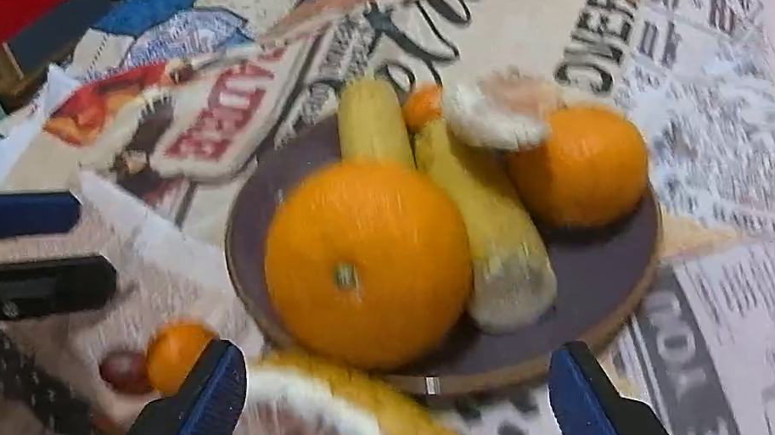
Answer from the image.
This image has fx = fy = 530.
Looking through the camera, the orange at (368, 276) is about 5.7 in away.
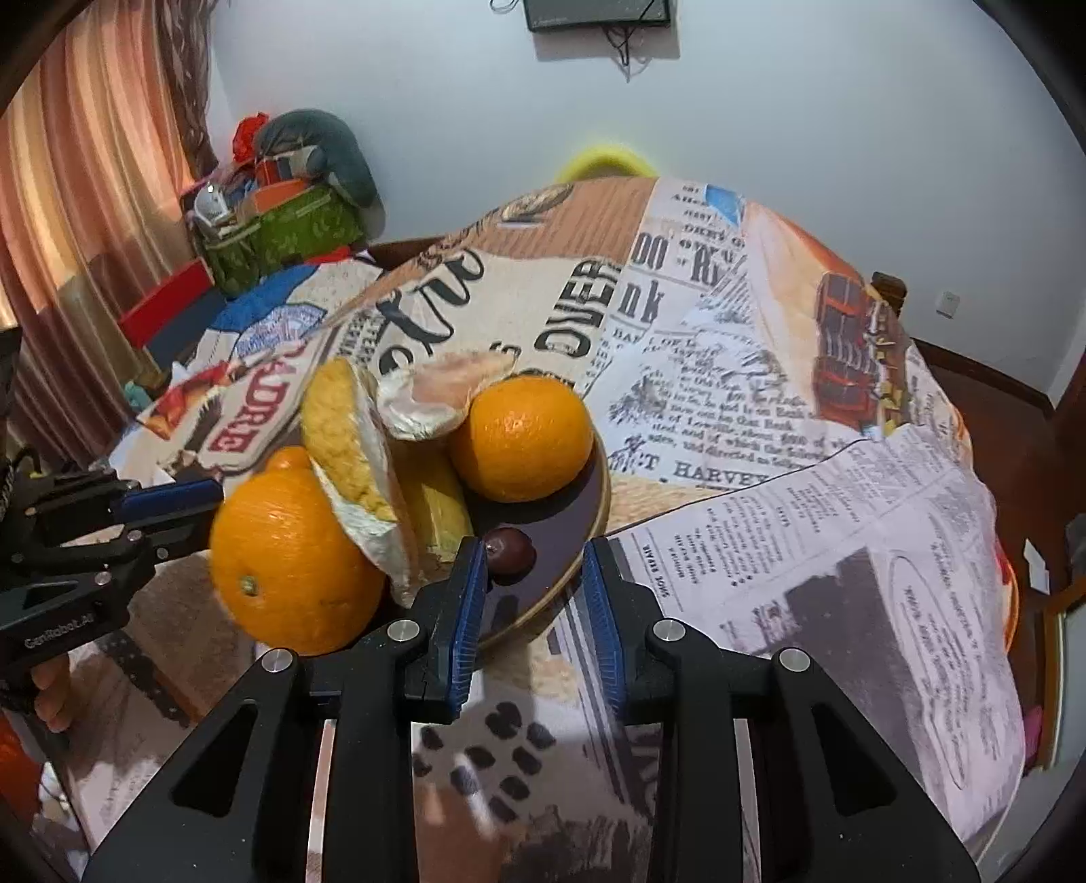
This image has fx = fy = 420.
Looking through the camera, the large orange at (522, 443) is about 6.3 in away.
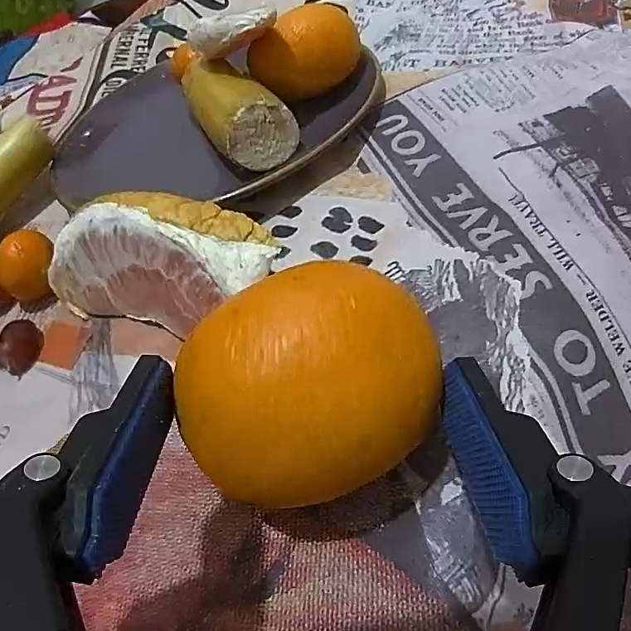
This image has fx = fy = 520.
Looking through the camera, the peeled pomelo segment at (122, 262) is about 7.3 in away.
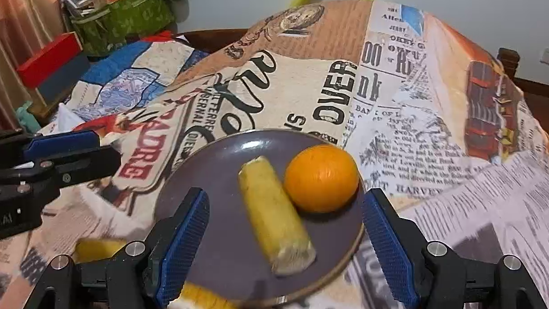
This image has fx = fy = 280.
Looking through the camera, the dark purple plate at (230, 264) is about 8.0 in away.
